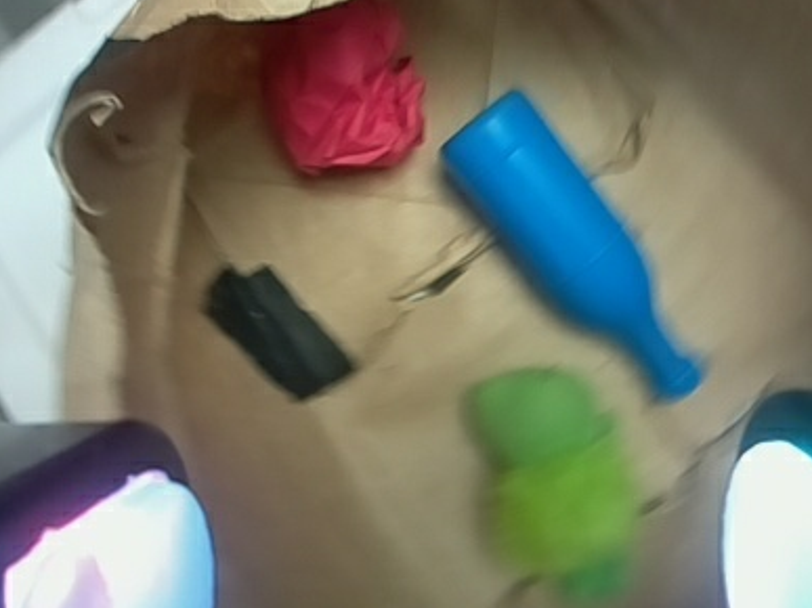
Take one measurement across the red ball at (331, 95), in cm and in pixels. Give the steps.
Actual size ≈ 5.1 cm
Endpoints: (267, 119), (413, 66)
Size in pixels = √((413 - 267)² + (119 - 66)²) = 155 px
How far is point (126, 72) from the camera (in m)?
0.12
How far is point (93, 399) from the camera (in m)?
0.12
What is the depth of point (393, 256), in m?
0.24
